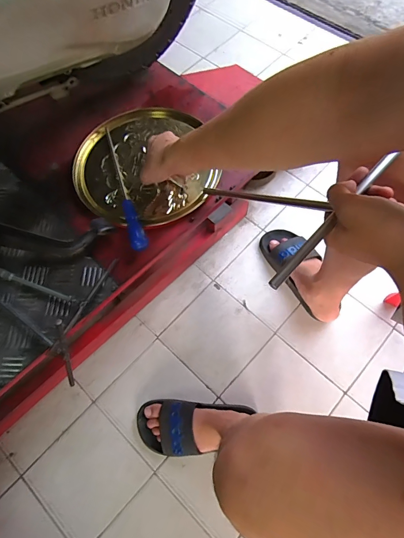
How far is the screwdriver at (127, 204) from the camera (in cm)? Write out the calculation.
Edges: (106, 129), (145, 248)
True size across the view ≈ 21.8 cm
Size in the image = sqrt((145 - 106)^2 + (248 - 129)^2) = 125 px
Focal length ≈ 340 px
Depth = focal length * true size / size in the image = 340 * 21.8 / 125 = 59.3 cm
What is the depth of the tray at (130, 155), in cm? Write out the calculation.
Edges: (72, 171), (221, 172)
True size across the view ≈ 27.0 cm
Size in the image = sqrt((221 - 72)^2 + (172 - 171)^2) = 149 px
Depth = focal length * true size / size in the image = 340 * 27.0 / 149 = 61.6 cm
